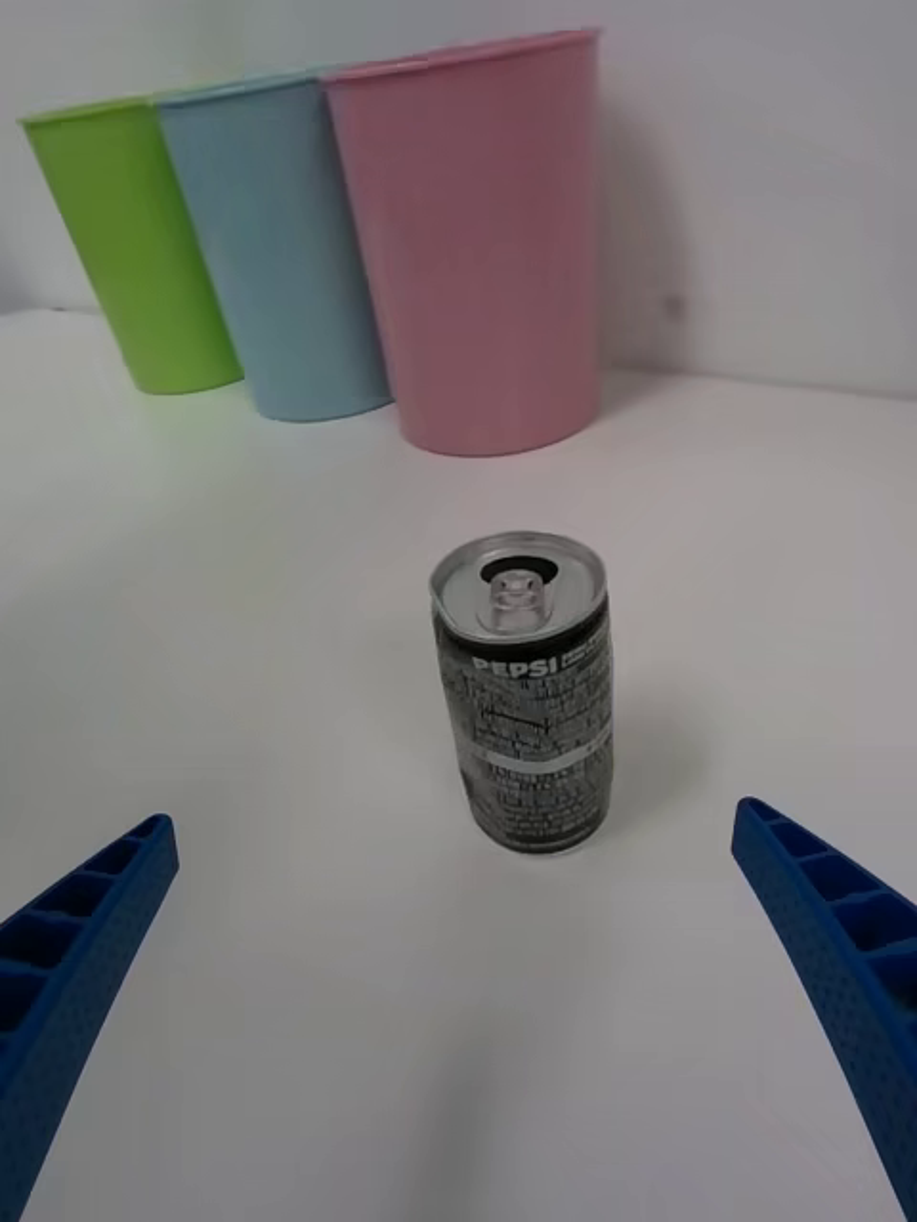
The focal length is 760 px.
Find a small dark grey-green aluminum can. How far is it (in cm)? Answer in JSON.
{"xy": [526, 715], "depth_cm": 22.1}
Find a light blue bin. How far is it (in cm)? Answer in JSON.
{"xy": [277, 247], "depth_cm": 50.8}
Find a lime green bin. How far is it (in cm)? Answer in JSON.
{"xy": [132, 249], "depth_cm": 60.7}
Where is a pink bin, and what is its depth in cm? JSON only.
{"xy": [478, 239], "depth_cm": 42.0}
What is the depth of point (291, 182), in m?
0.48
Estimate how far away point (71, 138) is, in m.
0.56
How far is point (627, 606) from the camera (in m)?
0.36
